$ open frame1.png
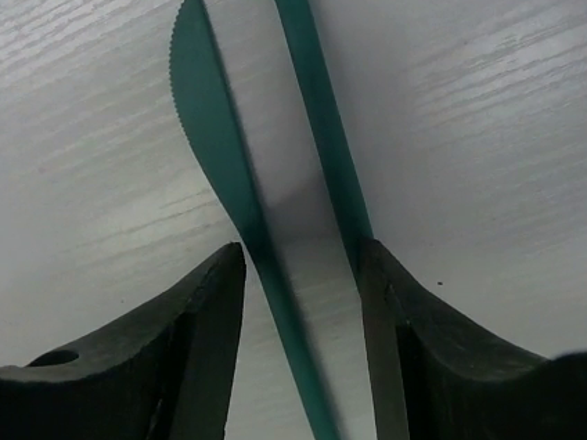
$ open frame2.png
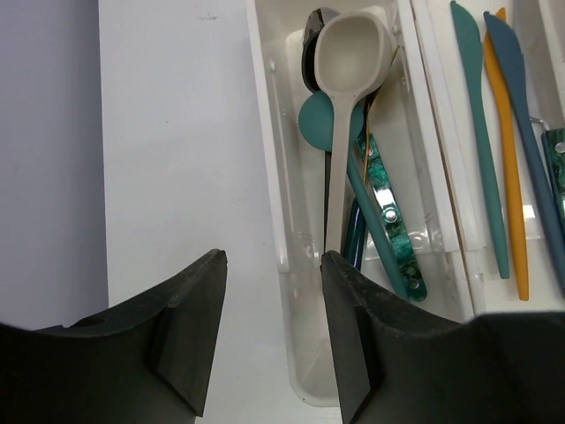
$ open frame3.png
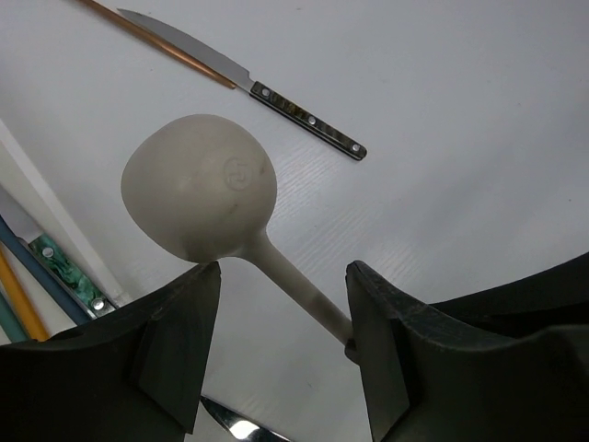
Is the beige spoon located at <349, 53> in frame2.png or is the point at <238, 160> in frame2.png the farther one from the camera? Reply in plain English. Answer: The more distant is the point at <238, 160> in frame2.png.
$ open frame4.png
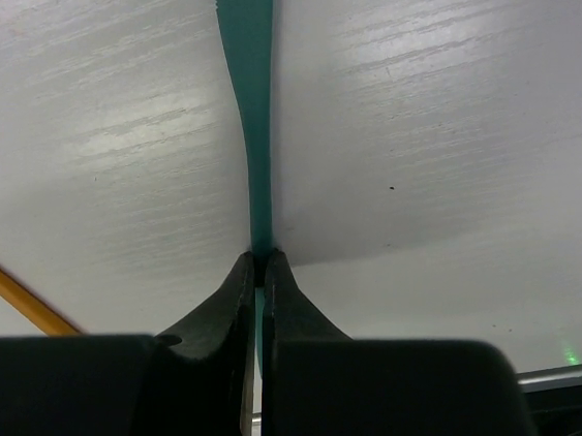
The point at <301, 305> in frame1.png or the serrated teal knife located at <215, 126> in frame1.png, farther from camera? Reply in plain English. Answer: The point at <301, 305> in frame1.png is farther.
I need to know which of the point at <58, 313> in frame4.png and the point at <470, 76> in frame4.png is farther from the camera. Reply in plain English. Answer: The point at <58, 313> in frame4.png is more distant.
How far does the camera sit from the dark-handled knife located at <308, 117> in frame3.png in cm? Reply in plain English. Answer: About 31.3 centimetres.
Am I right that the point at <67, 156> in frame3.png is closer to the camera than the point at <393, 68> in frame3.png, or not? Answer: Yes
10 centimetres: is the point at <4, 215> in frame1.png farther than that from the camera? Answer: Yes
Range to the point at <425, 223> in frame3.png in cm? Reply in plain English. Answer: The depth is 33.7 centimetres.
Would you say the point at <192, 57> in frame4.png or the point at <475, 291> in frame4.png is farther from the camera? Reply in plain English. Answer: The point at <475, 291> in frame4.png sits farther back.
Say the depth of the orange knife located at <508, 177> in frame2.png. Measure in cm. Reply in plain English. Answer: Approximately 21.0 centimetres.
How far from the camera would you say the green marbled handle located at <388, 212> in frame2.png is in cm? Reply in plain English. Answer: 22.6 centimetres or so.
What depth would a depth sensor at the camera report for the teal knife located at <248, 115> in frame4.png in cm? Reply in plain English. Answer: The teal knife located at <248, 115> in frame4.png sits about 11.7 centimetres away.
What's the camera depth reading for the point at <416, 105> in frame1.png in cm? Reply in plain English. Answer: About 13.7 centimetres from the camera.
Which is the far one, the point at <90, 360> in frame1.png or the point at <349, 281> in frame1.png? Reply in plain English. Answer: The point at <349, 281> in frame1.png is deeper.
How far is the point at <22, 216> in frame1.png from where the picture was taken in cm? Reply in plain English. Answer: Approximately 16.2 centimetres.
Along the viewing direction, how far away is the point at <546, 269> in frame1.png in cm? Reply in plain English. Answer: Looks like 15.6 centimetres.
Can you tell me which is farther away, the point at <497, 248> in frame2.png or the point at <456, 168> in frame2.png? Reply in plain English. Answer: It's the point at <497, 248> in frame2.png.
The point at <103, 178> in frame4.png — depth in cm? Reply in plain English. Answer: That's 13.2 centimetres.
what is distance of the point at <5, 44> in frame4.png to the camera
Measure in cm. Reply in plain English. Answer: It's roughly 10.7 centimetres from the lens.
